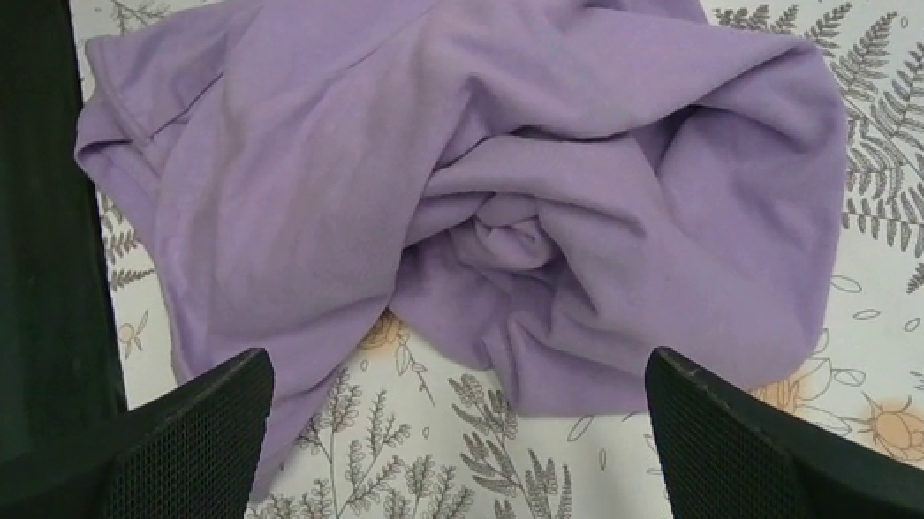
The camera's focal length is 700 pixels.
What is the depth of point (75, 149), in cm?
32.7
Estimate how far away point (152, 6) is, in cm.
36.5
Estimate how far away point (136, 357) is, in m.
0.301
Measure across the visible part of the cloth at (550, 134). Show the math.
True size ≈ 30.5 cm
Opposite edges: (122, 208), (834, 86)
Apparent size = sqrt((834 - 122)^2 + (208 - 86)^2) = 722 px
